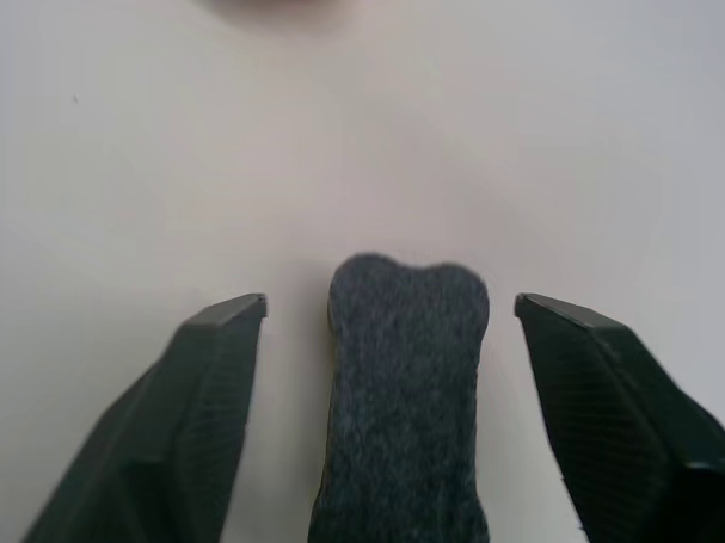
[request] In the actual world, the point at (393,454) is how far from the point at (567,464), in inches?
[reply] 1.2 inches
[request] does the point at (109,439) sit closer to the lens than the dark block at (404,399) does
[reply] yes
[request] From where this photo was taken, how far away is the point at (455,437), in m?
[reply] 0.093 metres
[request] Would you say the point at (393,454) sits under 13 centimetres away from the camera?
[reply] yes
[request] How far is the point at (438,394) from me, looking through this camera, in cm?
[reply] 9.6 centimetres
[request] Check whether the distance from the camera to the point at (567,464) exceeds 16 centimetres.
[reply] no
